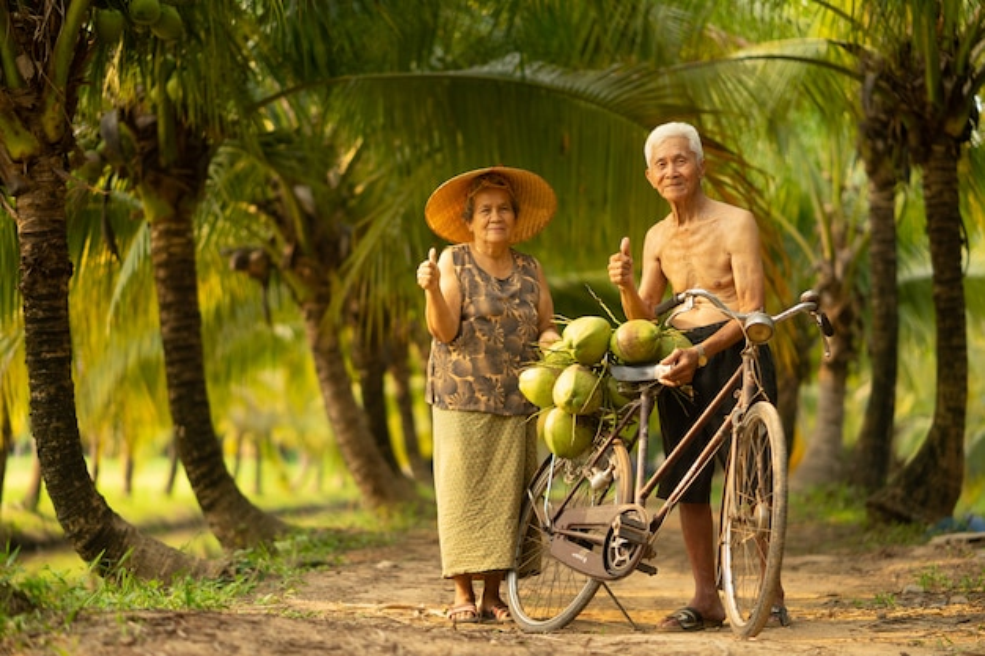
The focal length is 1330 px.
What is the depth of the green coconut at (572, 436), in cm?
537.1
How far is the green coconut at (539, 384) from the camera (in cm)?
540.2
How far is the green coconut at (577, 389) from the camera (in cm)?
523.8
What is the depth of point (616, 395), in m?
5.328
